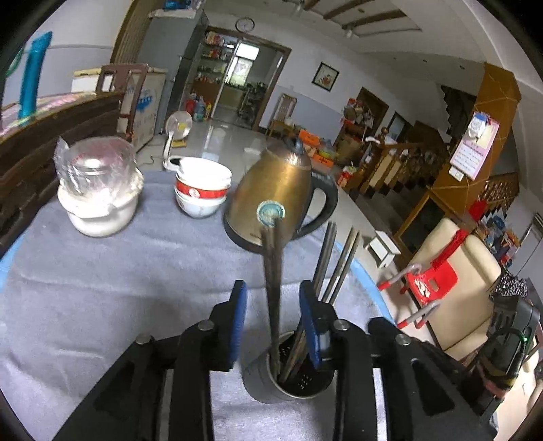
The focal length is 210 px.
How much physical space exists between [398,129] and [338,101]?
2.037 metres

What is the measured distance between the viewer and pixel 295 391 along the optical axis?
6.86 inches

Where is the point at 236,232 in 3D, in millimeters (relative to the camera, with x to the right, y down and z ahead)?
(-71, 0, 422)

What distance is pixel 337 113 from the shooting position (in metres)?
4.020

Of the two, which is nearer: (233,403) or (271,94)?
(233,403)

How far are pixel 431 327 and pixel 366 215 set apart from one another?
171.5cm

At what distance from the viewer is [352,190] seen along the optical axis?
3001 millimetres

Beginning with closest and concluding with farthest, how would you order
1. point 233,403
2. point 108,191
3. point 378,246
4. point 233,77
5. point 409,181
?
point 233,403, point 108,191, point 378,246, point 409,181, point 233,77

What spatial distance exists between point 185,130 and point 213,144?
0.618m

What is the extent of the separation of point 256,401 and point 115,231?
1.210ft

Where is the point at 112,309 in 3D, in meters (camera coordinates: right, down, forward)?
(-0.230, 0.112, 0.223)

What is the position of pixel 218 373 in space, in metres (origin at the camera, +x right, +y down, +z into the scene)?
(-0.071, 0.188, 0.226)

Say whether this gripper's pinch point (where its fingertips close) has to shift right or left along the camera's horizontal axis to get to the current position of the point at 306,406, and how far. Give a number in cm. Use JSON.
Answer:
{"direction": "right", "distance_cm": 5.1}

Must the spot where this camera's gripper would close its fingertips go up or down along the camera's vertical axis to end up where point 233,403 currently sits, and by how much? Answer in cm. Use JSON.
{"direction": "down", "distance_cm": 18.5}

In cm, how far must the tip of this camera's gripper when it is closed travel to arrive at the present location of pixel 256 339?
20.5

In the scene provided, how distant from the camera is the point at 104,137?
272 millimetres

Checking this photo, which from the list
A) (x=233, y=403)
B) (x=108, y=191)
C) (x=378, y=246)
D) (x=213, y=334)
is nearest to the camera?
(x=213, y=334)

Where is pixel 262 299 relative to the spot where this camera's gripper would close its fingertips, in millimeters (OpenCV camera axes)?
(-15, 81, 221)

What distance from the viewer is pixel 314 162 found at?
3.746 meters

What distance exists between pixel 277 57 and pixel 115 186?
4595mm

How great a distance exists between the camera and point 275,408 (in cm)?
20.9

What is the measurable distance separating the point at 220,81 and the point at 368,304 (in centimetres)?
452.6

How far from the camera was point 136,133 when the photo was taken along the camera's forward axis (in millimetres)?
1479

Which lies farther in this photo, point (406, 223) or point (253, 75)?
point (253, 75)

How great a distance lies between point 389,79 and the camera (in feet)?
11.056

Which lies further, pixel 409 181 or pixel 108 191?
pixel 409 181

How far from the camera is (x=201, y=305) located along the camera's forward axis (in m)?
0.299
